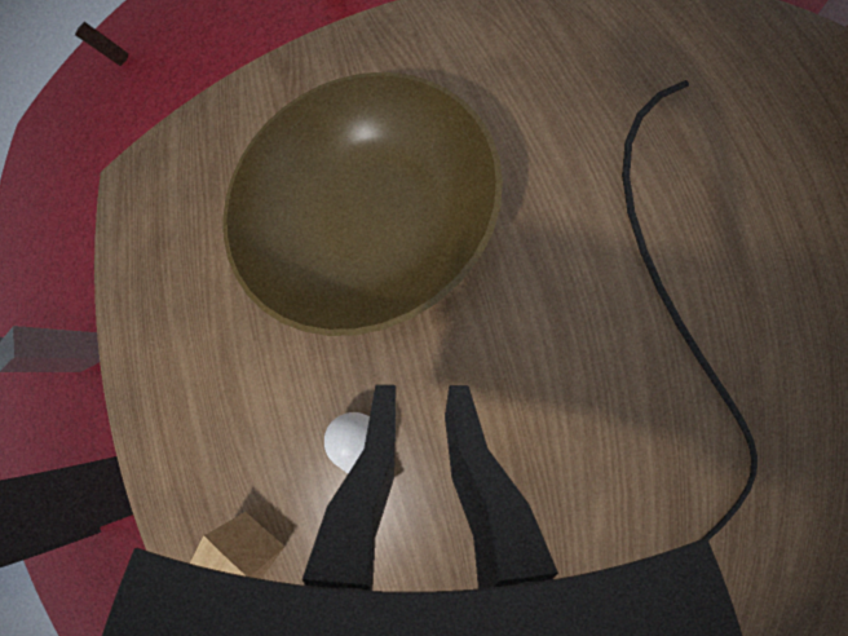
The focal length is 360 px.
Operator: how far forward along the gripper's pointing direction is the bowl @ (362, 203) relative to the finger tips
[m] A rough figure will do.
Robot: 0.11 metres
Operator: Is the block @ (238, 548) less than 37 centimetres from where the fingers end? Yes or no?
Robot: yes
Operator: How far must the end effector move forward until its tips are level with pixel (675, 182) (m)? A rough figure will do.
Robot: 0.09 metres
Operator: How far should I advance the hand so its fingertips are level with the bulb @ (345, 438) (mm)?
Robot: 16 millimetres
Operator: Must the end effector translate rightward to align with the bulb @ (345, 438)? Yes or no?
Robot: no
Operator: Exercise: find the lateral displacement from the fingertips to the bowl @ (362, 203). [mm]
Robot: left: 30 millimetres
